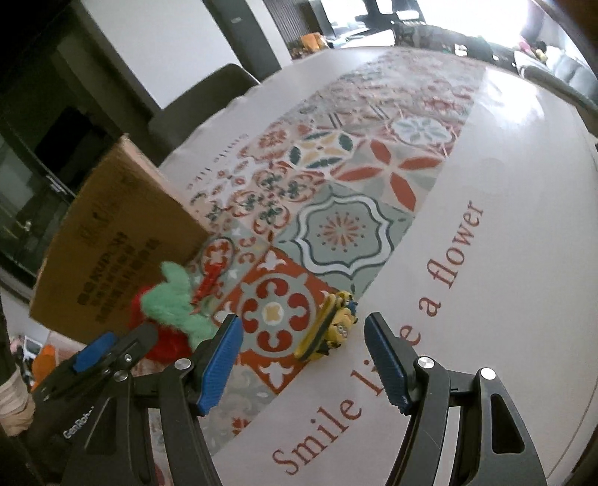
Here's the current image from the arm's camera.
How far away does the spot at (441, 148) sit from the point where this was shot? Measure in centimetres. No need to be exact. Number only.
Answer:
21
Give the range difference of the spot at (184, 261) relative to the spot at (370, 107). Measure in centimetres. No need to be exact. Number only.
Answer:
-4
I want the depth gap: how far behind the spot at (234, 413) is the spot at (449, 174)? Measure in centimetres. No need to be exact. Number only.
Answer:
4
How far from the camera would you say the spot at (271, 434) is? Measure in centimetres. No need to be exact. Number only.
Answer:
14
